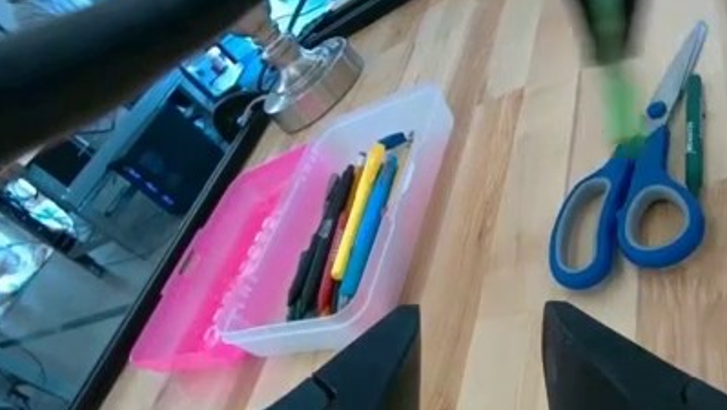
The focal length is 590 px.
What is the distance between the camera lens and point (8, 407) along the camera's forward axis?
287.0 cm

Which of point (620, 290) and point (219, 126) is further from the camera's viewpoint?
point (219, 126)

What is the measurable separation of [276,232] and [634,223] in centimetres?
27.5

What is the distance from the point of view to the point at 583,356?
0.079 meters

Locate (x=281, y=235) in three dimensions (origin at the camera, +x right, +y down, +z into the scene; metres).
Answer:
(-0.062, 0.024, 0.466)

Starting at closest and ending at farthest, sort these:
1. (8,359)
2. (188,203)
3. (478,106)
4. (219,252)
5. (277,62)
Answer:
(478,106)
(219,252)
(277,62)
(8,359)
(188,203)

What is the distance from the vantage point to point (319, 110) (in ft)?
2.227

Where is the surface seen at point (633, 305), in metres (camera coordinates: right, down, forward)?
(0.120, 0.045, 0.249)

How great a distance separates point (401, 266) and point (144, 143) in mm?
3494

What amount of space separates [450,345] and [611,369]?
0.242 metres

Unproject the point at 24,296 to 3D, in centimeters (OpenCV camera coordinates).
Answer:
(-192.1, 52.5, 356.7)

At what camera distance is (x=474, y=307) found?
0.316 metres

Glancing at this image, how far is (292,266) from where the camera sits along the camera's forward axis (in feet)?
1.495

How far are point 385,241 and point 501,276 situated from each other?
0.077 metres

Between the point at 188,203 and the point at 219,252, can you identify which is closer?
the point at 219,252

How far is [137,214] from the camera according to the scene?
3.710 metres

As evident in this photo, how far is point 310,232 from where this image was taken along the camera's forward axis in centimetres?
47.4

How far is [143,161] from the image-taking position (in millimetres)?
3577

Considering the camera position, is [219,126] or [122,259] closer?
[219,126]

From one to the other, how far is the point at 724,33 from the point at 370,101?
353 mm

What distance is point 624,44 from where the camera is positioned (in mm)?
230

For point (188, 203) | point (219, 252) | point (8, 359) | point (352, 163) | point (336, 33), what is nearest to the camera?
point (352, 163)

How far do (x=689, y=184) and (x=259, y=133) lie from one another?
60.0cm
